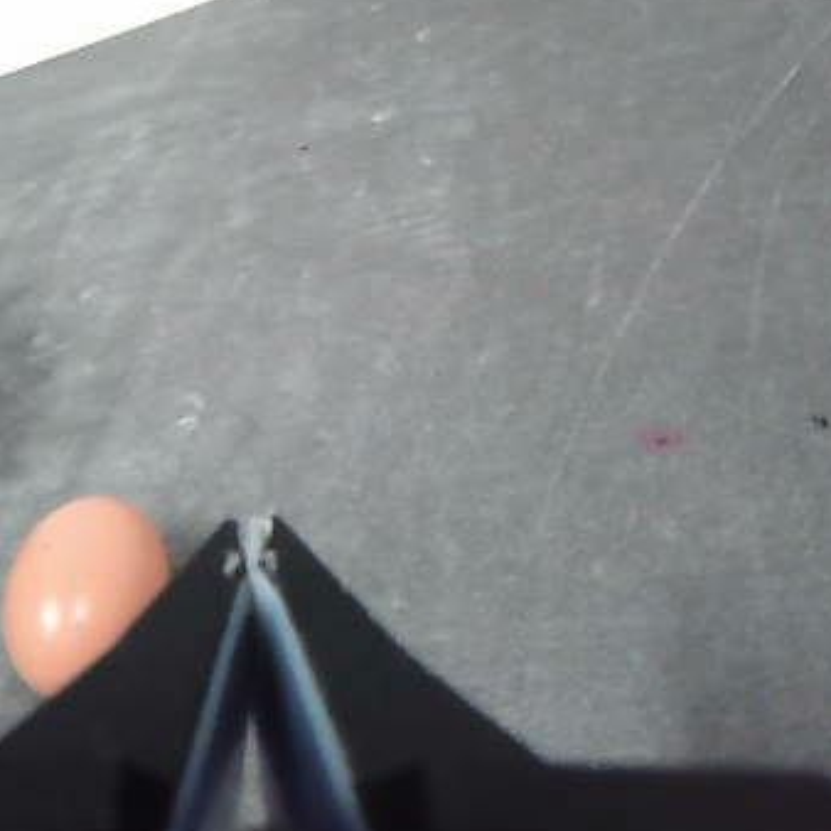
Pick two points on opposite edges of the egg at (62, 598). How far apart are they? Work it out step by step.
Physical span ~ 5.0 cm
Opposite edges: (8, 652), (146, 515)
Apparent span = sqrt((146 - 8)**2 + (652 - 515)**2) = 194 px
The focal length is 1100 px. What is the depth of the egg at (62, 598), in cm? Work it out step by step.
Depth = focal length * physical span / apparent span = 1100 * 5.0 / 194 = 28.4 cm
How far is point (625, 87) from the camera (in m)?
0.442
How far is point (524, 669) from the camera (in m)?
0.250
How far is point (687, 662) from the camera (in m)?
0.236
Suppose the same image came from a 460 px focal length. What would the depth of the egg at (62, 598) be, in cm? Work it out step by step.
Depth = focal length * physical span / apparent span = 460 * 5.0 / 194 = 11.9 cm
